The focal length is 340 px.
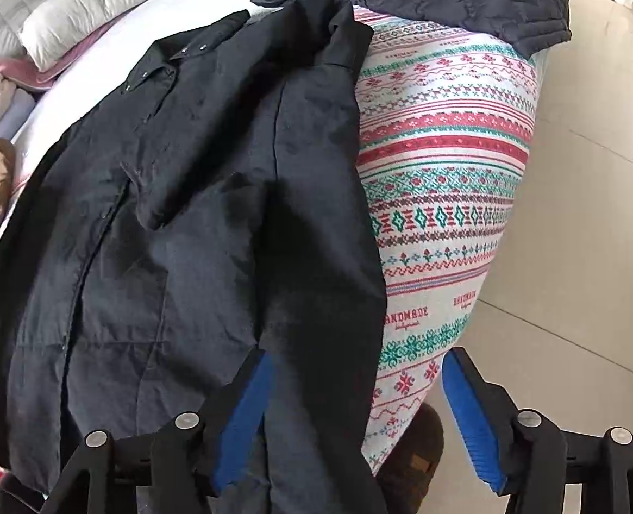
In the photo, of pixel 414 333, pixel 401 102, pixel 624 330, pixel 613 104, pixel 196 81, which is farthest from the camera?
pixel 613 104

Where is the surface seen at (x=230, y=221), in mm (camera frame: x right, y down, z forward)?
(-64, -26, 240)

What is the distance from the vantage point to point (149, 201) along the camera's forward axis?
0.919ft

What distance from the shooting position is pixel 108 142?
1.342 ft

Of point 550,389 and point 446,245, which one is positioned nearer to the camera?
point 446,245

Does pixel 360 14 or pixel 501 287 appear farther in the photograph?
pixel 501 287

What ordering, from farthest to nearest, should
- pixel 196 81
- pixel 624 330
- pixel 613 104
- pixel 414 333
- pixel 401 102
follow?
pixel 613 104 > pixel 624 330 > pixel 196 81 > pixel 401 102 > pixel 414 333

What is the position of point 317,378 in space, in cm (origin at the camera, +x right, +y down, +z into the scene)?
(-0.1, 7.0, 18.5)

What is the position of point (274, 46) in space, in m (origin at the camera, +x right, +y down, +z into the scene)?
(-0.042, -0.181, 0.248)

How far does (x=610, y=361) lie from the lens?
20.54 inches

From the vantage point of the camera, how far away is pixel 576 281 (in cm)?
60.7

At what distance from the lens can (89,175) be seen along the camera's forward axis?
41.0cm

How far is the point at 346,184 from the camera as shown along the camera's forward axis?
237 millimetres

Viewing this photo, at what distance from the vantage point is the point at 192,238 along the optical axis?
256mm

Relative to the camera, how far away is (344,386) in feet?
0.621

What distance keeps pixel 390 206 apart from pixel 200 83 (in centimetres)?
32.6

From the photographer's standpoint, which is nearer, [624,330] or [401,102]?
[401,102]

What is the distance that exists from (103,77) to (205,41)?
0.490 metres

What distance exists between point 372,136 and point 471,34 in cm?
24.9

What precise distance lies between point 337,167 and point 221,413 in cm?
19.8

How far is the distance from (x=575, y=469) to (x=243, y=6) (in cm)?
89.9

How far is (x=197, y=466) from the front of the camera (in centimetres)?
6.3

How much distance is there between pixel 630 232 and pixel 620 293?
0.188 meters
